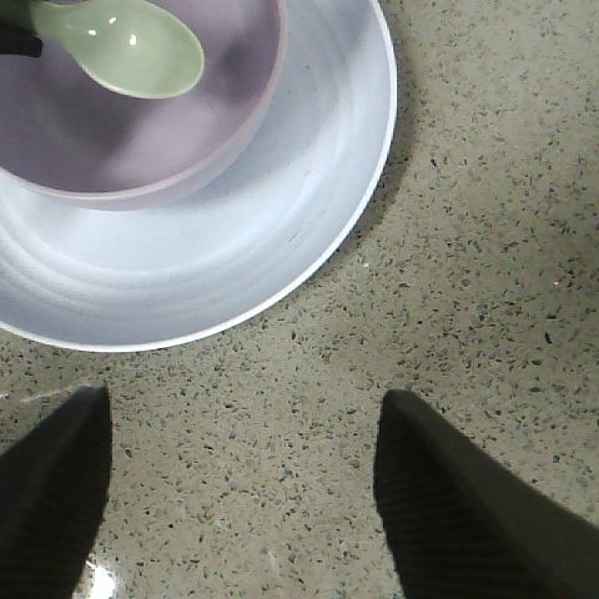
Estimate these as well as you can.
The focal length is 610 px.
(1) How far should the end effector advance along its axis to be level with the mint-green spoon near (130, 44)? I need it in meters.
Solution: Estimated 0.136 meters.
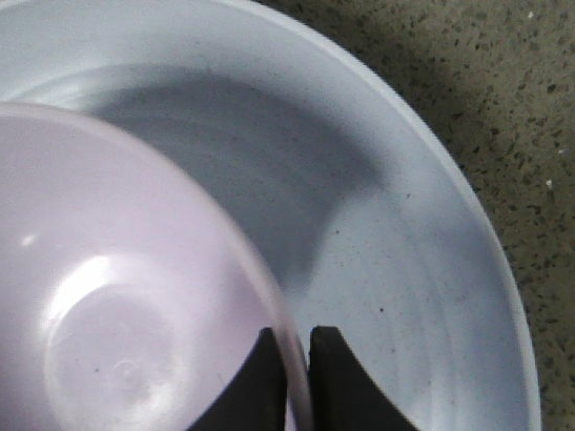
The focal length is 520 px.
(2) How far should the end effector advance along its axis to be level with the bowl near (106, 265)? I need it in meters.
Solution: Estimated 0.041 meters.
